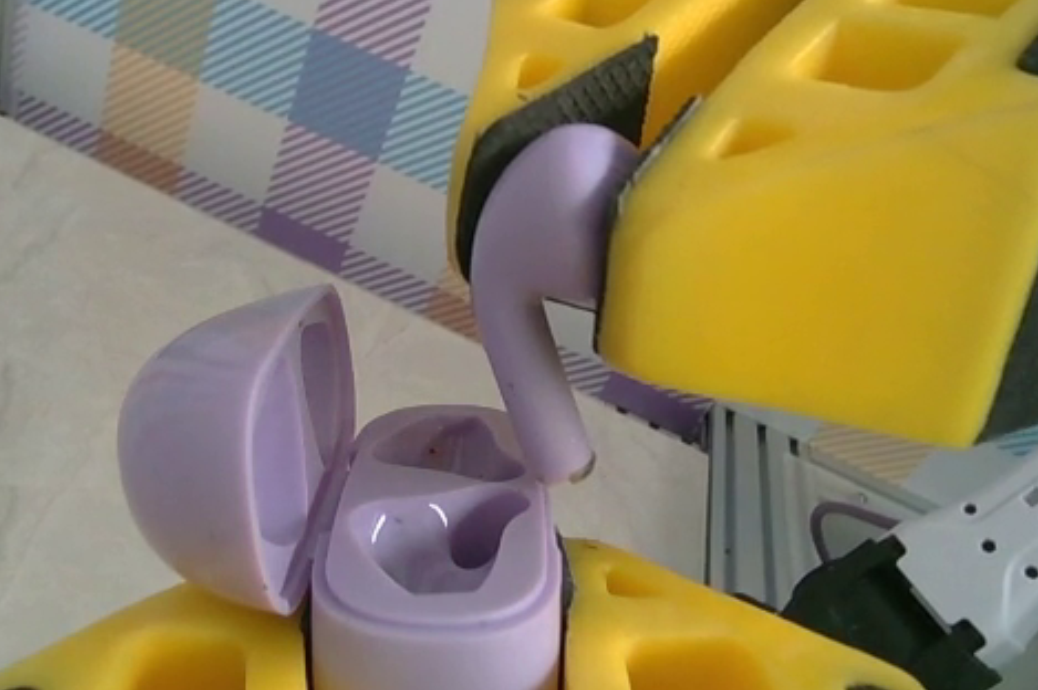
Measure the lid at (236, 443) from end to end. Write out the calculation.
Actual size ≈ 2.5 cm
Opposite edges: (236, 310), (236, 600)
Size in pixels = 600 - 310 = 290 px
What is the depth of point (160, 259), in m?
0.66
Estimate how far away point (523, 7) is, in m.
0.09
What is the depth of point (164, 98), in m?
0.79
